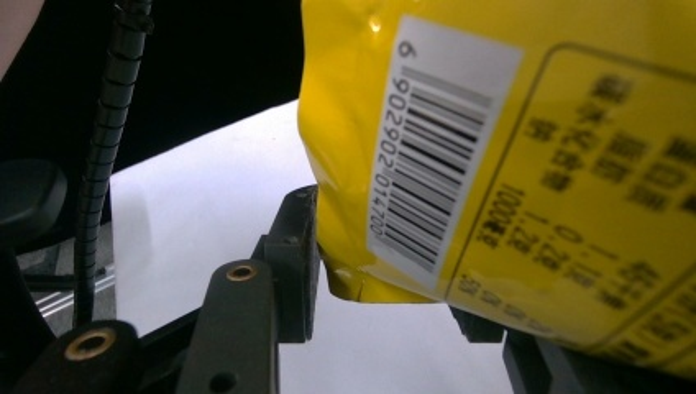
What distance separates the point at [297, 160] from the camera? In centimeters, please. Roughly 32.7 centimeters
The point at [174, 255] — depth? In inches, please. Roughly 10.7 inches
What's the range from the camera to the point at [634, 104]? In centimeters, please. Roughly 3.9 centimeters
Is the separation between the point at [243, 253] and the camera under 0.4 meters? Yes
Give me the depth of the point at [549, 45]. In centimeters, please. Roughly 4.1 centimeters
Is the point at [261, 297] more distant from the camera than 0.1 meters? No
